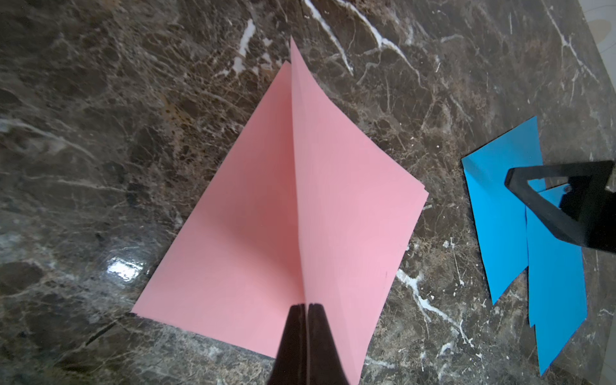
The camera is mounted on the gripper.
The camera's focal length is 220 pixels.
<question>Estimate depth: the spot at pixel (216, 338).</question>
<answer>Roughly 15 centimeters</answer>
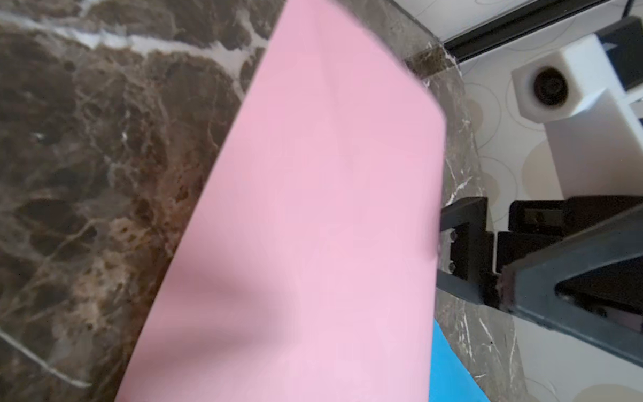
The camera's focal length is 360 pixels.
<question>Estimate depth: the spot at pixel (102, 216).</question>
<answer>Roughly 9 centimeters</answer>
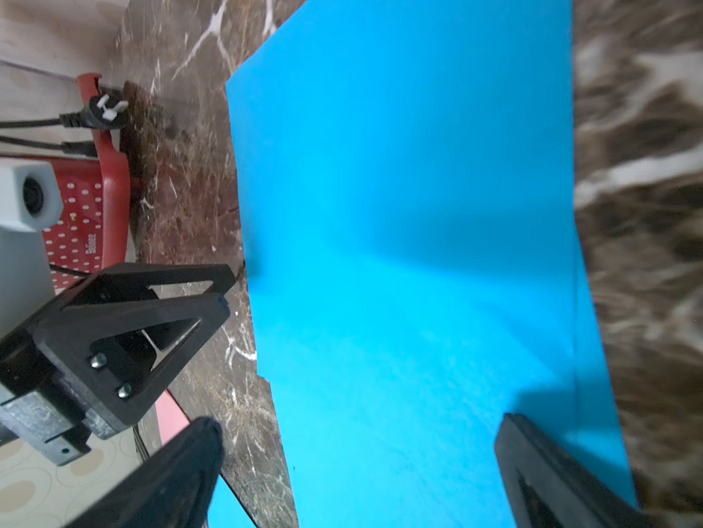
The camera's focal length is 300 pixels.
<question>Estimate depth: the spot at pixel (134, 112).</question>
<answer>Roughly 37 centimeters</answer>
